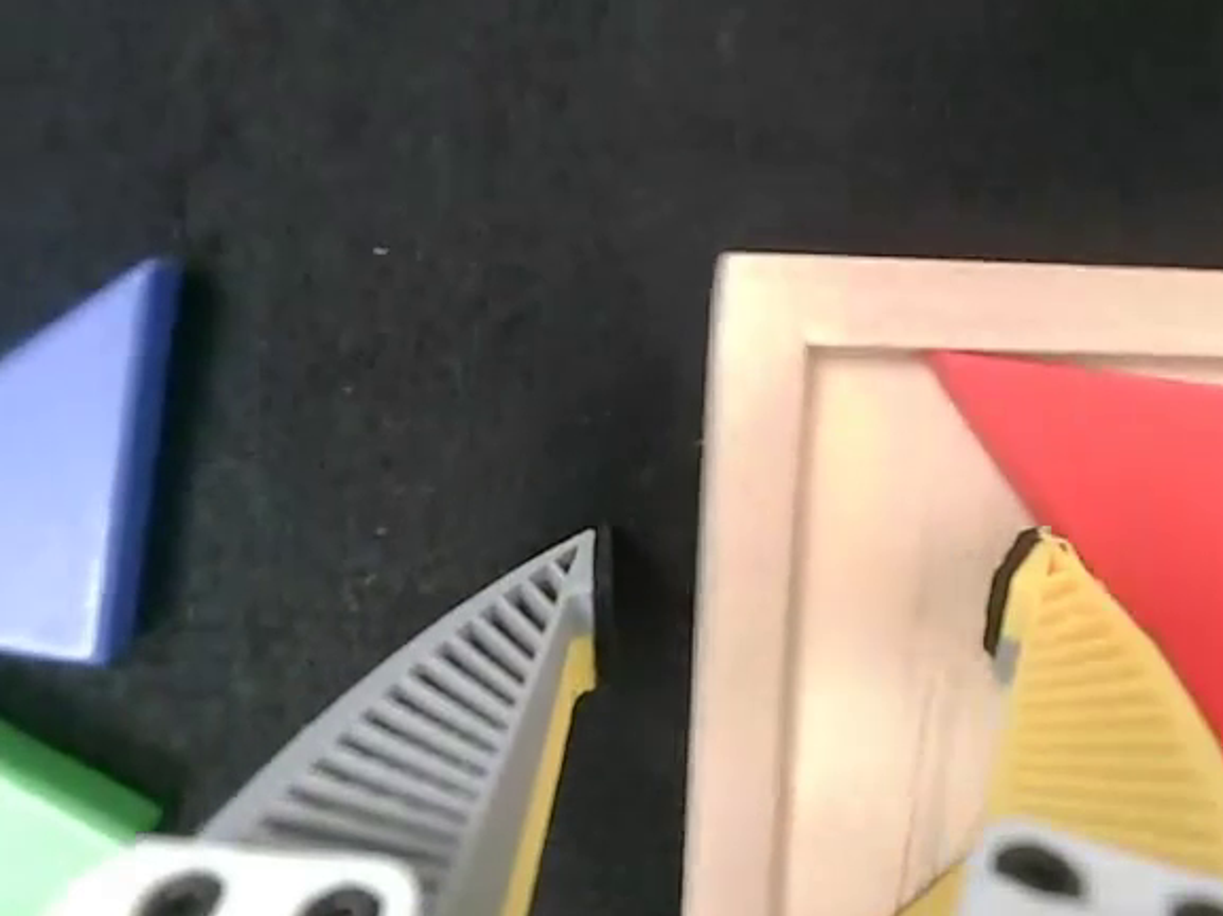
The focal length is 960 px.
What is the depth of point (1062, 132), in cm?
11.5
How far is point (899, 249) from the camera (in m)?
0.116
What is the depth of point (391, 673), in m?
0.096
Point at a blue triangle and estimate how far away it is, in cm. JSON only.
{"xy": [85, 467], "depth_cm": 10.4}
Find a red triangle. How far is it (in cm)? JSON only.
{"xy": [1190, 531], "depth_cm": 12.1}
